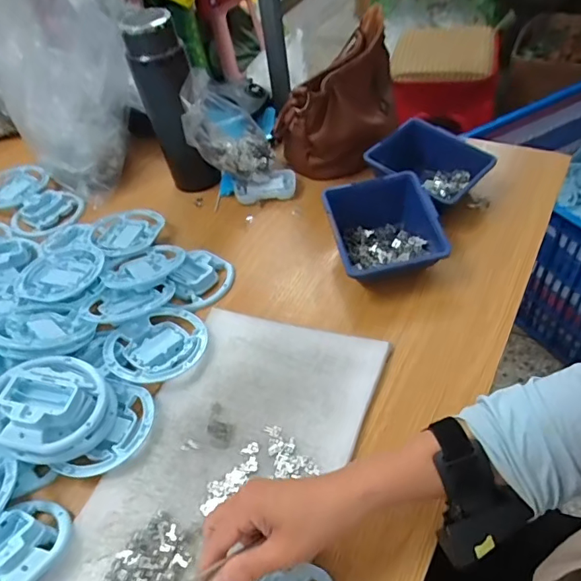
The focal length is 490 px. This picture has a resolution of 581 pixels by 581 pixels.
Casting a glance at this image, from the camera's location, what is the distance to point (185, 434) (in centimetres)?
47.3

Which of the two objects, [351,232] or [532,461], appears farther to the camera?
[351,232]

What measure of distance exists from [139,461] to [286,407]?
0.479 feet

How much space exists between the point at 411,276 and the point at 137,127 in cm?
55.4

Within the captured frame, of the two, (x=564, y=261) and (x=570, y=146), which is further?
(x=570, y=146)

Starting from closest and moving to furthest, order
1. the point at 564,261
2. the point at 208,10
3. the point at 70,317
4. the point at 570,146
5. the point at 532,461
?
1. the point at 532,461
2. the point at 70,317
3. the point at 564,261
4. the point at 570,146
5. the point at 208,10

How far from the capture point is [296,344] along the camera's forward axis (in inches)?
20.79

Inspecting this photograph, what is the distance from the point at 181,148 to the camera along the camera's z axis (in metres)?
0.729

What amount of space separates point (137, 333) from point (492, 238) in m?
0.441

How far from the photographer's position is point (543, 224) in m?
0.622

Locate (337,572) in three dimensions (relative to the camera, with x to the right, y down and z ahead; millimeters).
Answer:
(37, 223, 366)

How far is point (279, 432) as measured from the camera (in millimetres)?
457

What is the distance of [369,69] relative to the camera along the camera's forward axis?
2.363 feet

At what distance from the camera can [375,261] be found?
1.950ft

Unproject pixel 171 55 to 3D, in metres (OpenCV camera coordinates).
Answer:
(-0.142, -0.283, 0.643)

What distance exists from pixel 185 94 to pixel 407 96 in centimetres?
93.4

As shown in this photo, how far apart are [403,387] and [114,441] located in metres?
0.284

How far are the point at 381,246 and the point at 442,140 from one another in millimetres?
187

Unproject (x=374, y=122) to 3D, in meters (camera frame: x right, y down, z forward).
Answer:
(0.123, -0.241, 0.732)

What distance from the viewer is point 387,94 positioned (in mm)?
766

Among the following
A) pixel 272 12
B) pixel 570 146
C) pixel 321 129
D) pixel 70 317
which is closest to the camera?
pixel 70 317

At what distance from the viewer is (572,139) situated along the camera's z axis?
142.9 centimetres
